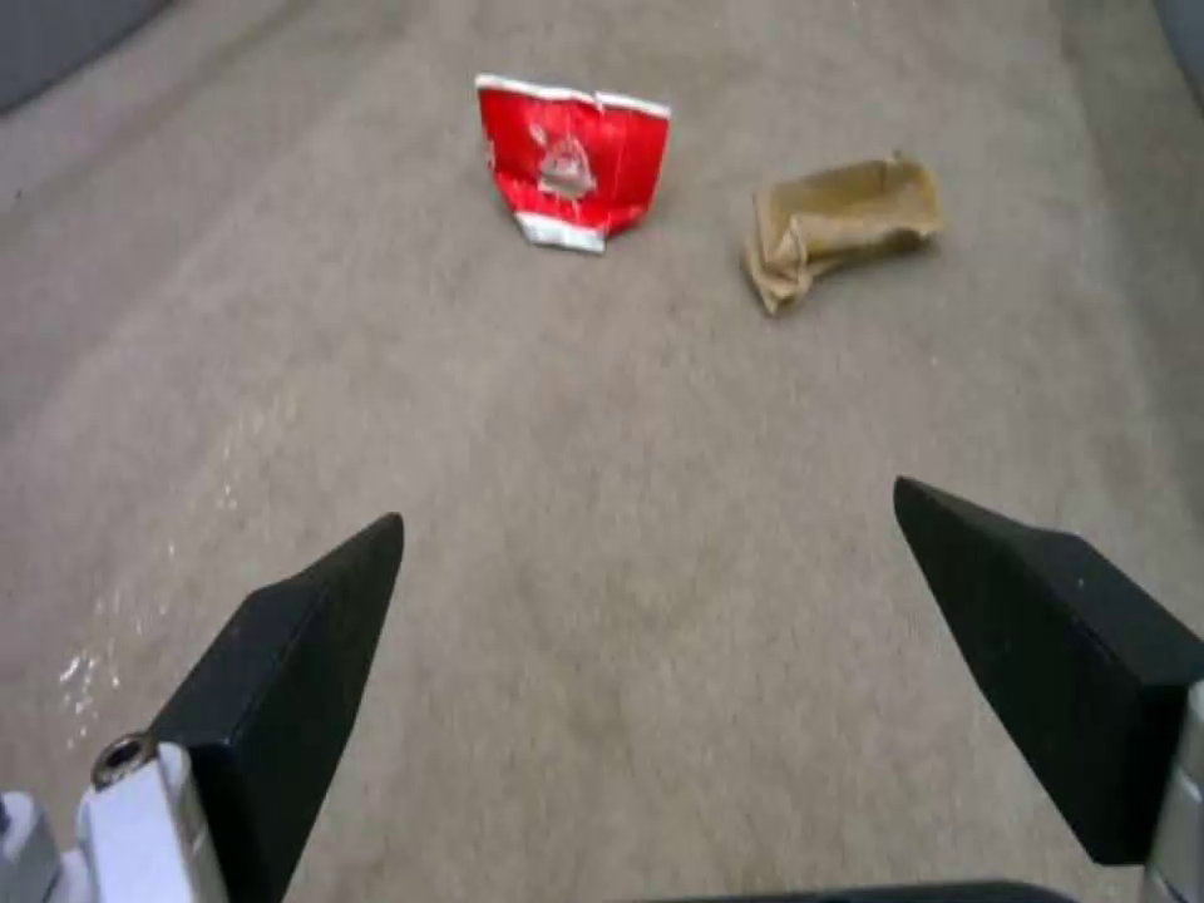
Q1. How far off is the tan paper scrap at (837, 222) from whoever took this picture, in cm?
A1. 49.2

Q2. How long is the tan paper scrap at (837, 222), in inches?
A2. 6.7

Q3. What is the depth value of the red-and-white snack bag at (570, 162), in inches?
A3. 20.8

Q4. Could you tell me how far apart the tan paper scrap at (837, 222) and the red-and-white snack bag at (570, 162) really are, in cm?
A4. 22.3

